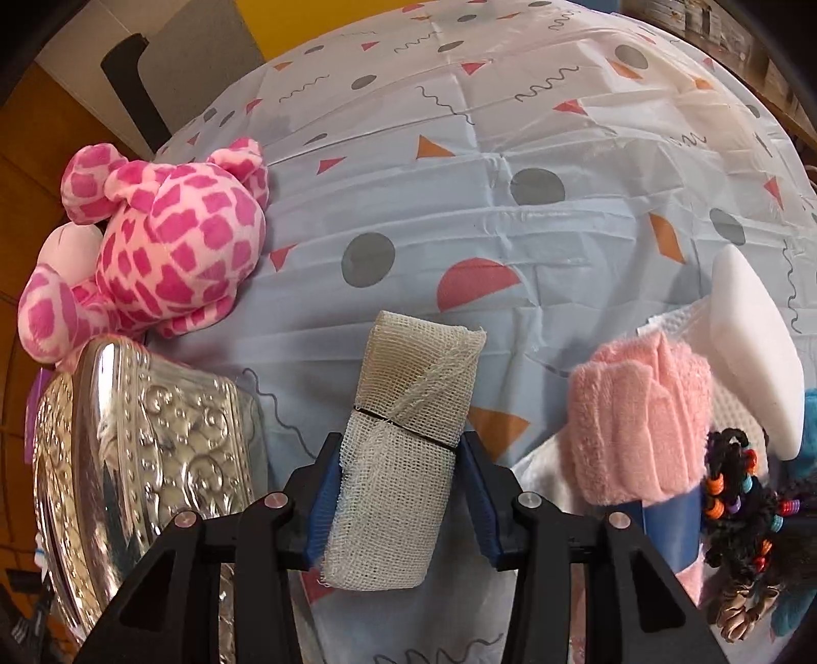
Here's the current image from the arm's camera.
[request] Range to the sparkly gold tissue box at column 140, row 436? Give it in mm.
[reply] 72 millimeters.
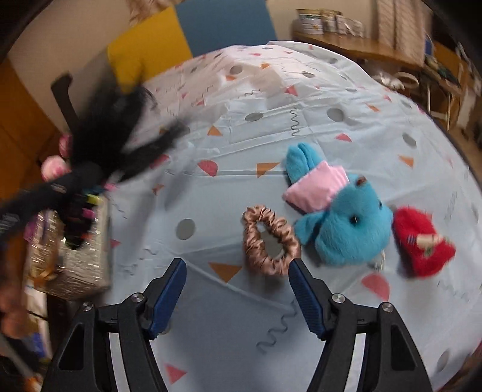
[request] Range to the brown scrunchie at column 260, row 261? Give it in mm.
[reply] 158 millimeters.
